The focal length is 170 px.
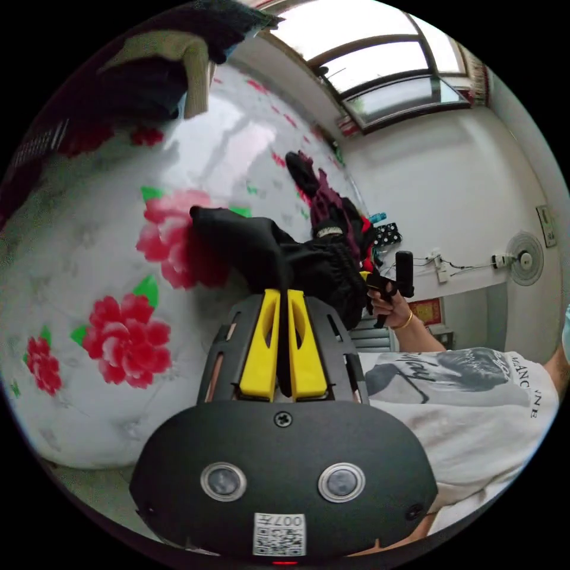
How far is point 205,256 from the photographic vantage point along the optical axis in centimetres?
34.1
